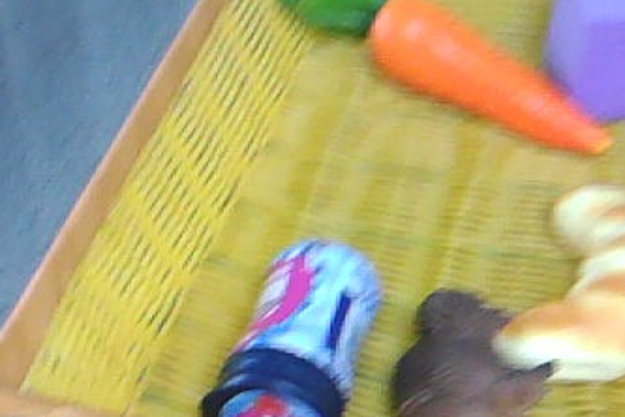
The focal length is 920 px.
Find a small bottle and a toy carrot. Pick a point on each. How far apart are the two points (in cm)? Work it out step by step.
Small bottle: pixel (282, 393), depth ≈ 31.4 cm
Toy carrot: pixel (423, 46), depth ≈ 48.6 cm
Gap in the image plane ≈ 18.5 cm
Depth gap = 48.6 - 31.4 = 17.2 cm
Distance = √(gap in the image plane² + depth gap²) = √(18.5² + 17.2²) = 25.3 cm
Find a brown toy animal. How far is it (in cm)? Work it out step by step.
Location: (457, 397)
Edges: (395, 401), (551, 368)
Size in the image = √((551 - 395)² + (401 - 368)²) = 159 px
True size ≈ 6.2 cm
Depth = focal length · true size / size in the image = 920 · 6.2 / 159 = 35.9 cm
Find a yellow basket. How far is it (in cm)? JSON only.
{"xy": [265, 139], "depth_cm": 48.0}
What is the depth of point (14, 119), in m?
0.506
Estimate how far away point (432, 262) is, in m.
0.424
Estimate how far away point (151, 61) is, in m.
0.545
